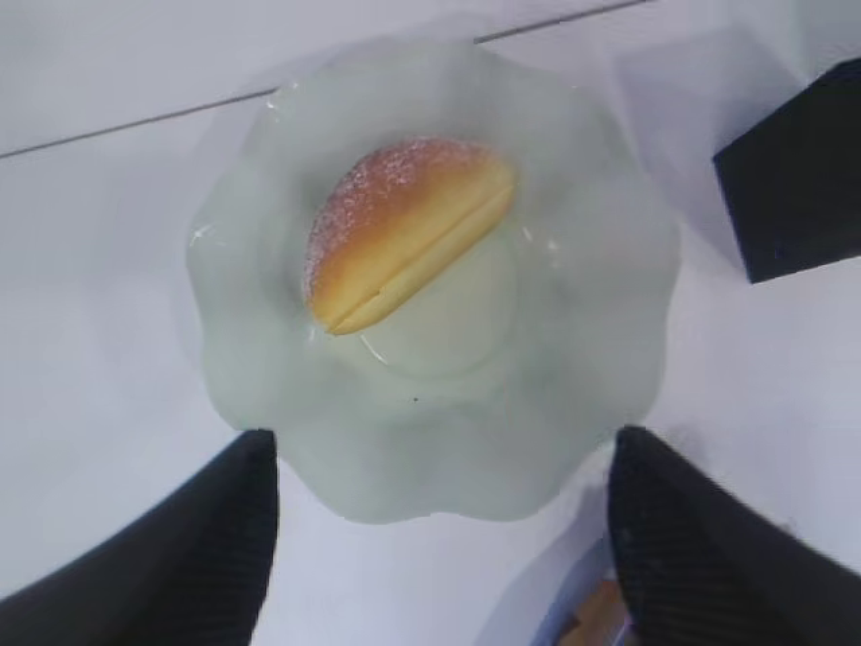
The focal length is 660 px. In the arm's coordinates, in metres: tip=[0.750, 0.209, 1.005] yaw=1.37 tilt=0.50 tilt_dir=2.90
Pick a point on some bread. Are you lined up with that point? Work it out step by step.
Bread: pixel (417, 201)
Going straight down, the gripper lands at: (427, 418)
Offset right in the picture ≈ -0.006 m
Offset up in the picture ≈ 0.097 m
Picture right, in the arm's axes = (cos(yaw), sin(yaw)) = (cos(1.37), sin(1.37)) = (0.199, 0.980)
Picture up, in the arm's axes = (-sin(yaw), cos(yaw)) = (-0.980, 0.199)
Move = offset right × picture right + offset up × picture up = -0.006 × (0.199, 0.980) + 0.097 × (-0.980, 0.199) = (-0.096, 0.013) m
New position = tip + move = (0.750, 0.209) + (-0.096, 0.013) = (0.654, 0.222) m
Length of the move = √((-0.096)² + 0.013²) = 0.097 m
Lined up (within 0.02 m)? 0.097 ≥ 0.02, so no
